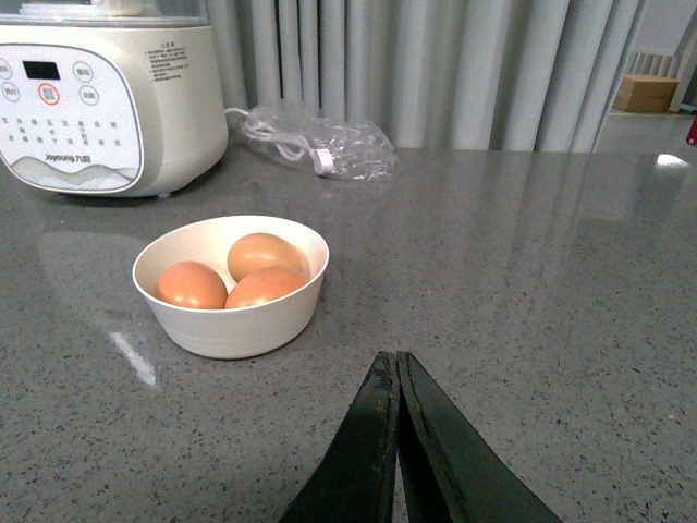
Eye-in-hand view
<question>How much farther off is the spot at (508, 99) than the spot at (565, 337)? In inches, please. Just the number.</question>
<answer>15.1</answer>
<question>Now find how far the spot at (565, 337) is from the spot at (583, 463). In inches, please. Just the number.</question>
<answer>3.8</answer>
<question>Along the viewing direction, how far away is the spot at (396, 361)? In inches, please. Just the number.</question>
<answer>3.7</answer>
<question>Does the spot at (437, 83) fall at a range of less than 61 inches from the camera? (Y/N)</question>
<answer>Y</answer>
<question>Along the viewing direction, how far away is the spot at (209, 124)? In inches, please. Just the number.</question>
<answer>19.0</answer>
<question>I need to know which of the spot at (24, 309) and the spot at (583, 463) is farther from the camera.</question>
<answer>spot at (24, 309)</answer>
